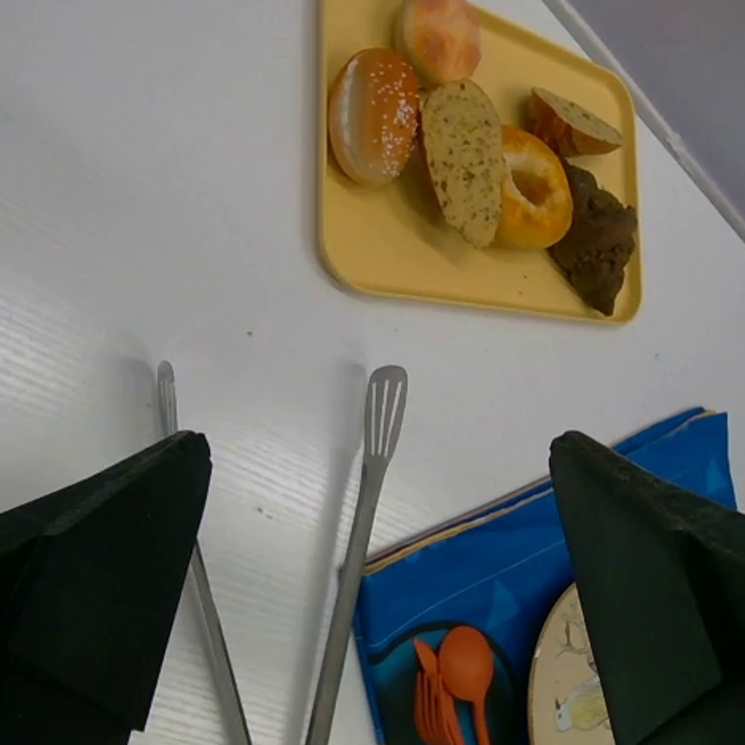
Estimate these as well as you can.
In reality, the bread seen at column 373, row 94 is 5.1 cm wide.
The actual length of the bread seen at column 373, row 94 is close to 7.7 cm.
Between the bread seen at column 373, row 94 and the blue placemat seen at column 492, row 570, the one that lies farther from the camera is the blue placemat.
